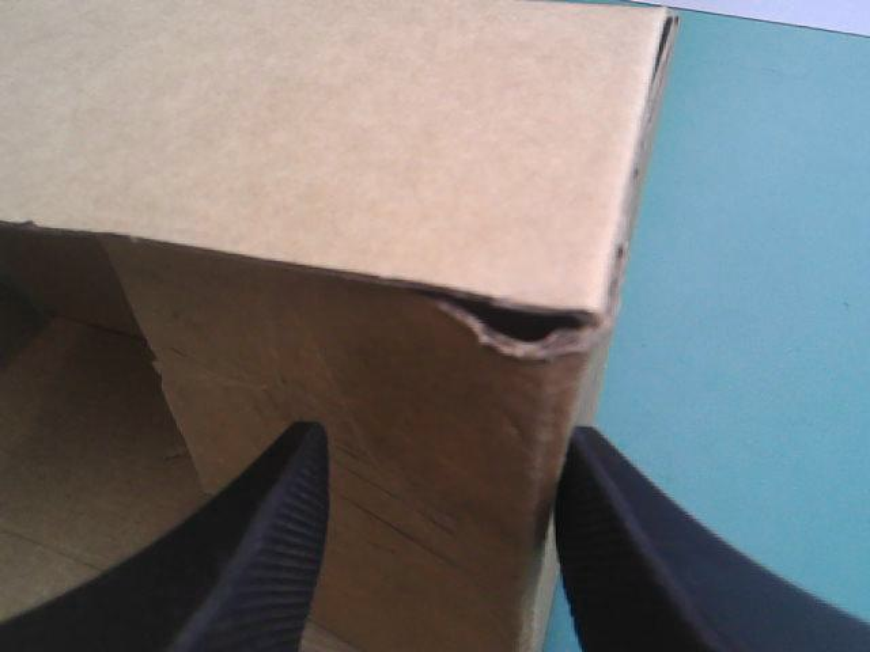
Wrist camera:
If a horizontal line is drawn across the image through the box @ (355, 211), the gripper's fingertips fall below it.
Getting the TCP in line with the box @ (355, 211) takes 0.5 inches to the left and 1.9 inches up.
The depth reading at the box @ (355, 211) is 4.1 inches.
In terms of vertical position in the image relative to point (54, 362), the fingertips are further down.
